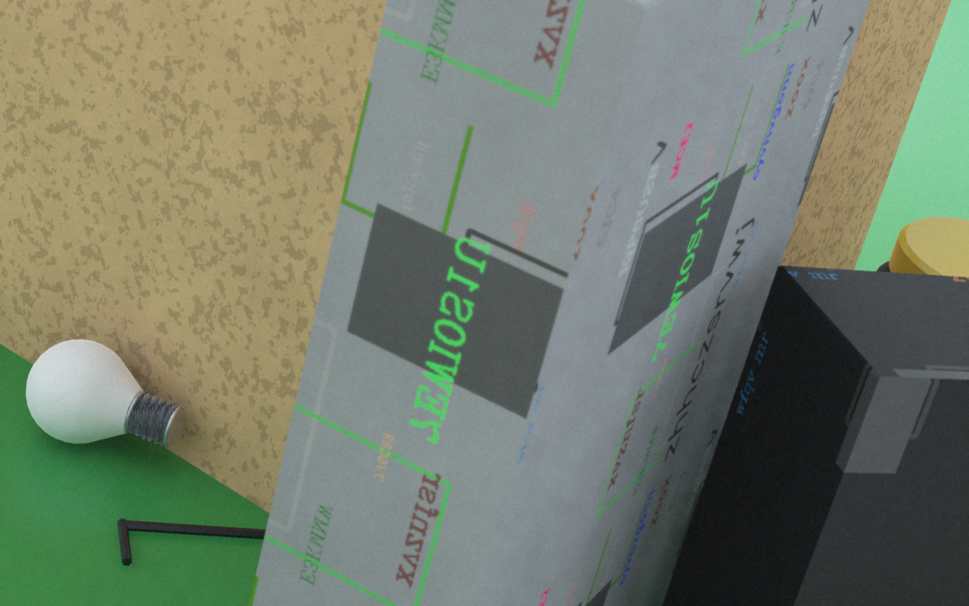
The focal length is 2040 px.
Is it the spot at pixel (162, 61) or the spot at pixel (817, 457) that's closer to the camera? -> The spot at pixel (817, 457)
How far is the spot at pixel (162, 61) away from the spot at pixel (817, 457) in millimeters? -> 281mm
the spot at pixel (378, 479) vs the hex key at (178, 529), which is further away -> The hex key at (178, 529)
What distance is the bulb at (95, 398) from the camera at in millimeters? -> 742mm
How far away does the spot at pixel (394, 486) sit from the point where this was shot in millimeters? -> 507mm
